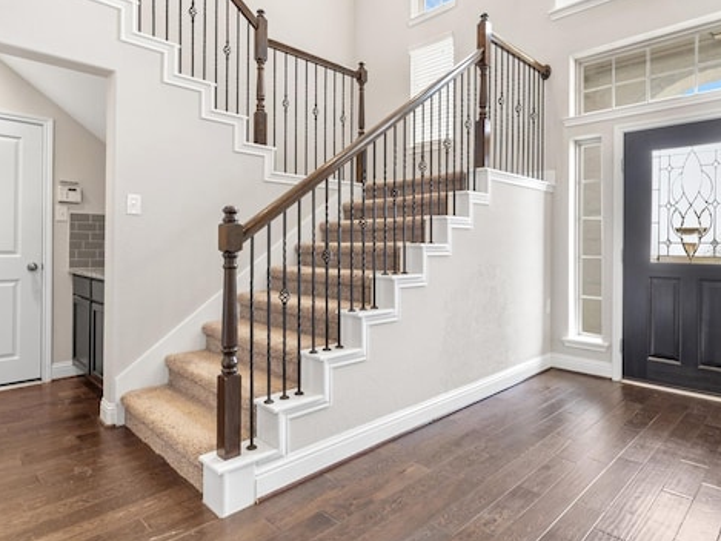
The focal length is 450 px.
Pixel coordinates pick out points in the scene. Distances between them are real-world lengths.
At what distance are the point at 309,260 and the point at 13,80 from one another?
271cm

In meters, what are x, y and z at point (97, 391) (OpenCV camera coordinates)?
(-1.99, 0.91, 3.48)

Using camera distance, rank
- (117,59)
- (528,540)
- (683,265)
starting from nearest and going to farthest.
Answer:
(528,540) < (117,59) < (683,265)

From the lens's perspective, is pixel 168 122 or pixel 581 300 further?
pixel 581 300

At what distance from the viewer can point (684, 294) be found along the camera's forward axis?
3315 mm

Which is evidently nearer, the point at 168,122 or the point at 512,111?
the point at 168,122

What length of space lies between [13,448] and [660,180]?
15.0ft

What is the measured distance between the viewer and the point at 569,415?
2.93 meters

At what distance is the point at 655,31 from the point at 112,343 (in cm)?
441

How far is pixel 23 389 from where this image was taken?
353cm

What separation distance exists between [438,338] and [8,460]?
2402 millimetres

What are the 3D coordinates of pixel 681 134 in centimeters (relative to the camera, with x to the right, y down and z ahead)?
(236, -100, 329)

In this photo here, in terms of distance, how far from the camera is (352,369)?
236cm

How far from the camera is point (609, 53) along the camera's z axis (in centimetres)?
365

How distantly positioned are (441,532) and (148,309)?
2153mm

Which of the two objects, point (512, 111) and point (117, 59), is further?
point (512, 111)

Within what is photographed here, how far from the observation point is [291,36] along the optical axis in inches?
192

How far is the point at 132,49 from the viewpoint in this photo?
2744mm

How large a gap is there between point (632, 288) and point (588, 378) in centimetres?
81

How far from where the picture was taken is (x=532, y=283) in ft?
12.3

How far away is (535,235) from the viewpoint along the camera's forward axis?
3.76 m

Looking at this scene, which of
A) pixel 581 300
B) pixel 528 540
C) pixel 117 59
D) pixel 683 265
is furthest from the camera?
pixel 581 300

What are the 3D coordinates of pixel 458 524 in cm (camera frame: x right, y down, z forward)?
(39, 100, 181)
